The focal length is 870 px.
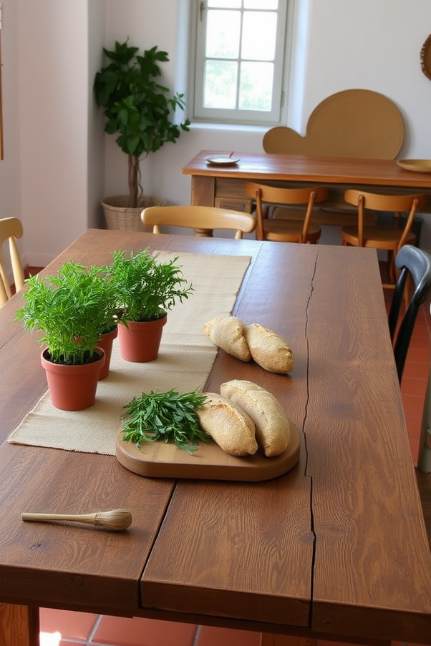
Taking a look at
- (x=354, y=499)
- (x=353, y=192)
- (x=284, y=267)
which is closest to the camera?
(x=354, y=499)

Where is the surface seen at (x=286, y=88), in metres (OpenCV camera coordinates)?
(0.52, -1.73, 6.36)

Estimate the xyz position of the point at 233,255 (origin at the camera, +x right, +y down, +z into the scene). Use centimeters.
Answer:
(7, -25, 322)

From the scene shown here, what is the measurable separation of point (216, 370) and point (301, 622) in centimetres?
85

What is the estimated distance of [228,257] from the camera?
10.4 ft

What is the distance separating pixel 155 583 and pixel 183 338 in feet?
3.39

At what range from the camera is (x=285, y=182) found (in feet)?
16.4

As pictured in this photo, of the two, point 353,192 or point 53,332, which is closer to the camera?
point 53,332

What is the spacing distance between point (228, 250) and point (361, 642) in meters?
2.08

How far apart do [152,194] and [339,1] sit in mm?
1901

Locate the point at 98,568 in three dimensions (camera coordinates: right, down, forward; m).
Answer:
(-0.18, 0.37, 1.35)

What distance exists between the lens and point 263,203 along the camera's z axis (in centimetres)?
568

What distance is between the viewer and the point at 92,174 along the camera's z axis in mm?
5920

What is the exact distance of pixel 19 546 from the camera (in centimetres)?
140

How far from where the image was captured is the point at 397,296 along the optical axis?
2.91 meters

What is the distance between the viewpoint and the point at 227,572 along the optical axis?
1.36 meters

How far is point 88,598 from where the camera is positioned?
4.45ft

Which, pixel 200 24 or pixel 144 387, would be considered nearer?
pixel 144 387

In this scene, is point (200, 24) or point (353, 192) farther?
point (200, 24)

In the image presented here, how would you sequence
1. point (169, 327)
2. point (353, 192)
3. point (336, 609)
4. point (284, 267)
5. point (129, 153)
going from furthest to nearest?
point (129, 153), point (353, 192), point (284, 267), point (169, 327), point (336, 609)

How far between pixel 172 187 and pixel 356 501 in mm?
5050

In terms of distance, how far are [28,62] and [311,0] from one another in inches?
77.6

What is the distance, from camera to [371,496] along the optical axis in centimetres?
160
